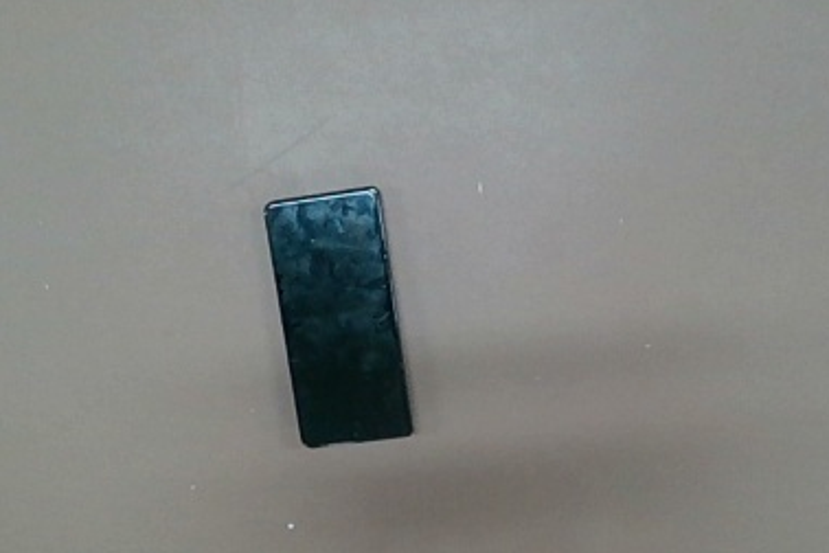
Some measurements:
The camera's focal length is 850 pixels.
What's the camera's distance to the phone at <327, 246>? It's 52.8 cm away.
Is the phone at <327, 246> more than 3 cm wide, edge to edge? Yes
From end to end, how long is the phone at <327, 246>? Around 15.5 cm long.
